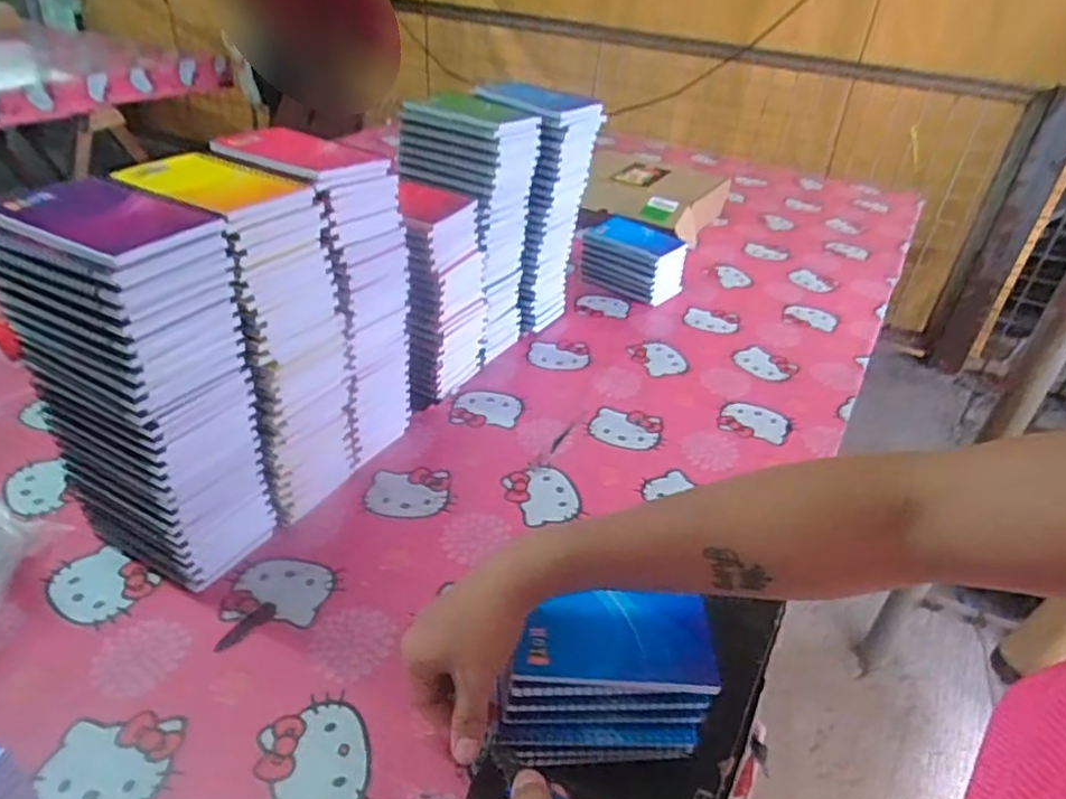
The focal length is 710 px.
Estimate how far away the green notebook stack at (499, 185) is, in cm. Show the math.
Endpoints: (509, 108), (483, 363)
Actual size ≈ 30.3 cm
Apparent size = sqrt((509 - 483)^2 + (363 - 108)^2) = 256 px
Distance = focal length * actual size / apparent size = 710 * 30.3 / 256 = 84.0 cm
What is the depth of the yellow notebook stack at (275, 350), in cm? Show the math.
Endpoints: (181, 154), (342, 485)
Actual size ≈ 32.0 cm
Apparent size = sqrt((342 - 181)^2 + (485 - 154)^2) = 368 px
Distance = focal length * actual size / apparent size = 710 * 32.0 / 368 = 61.7 cm
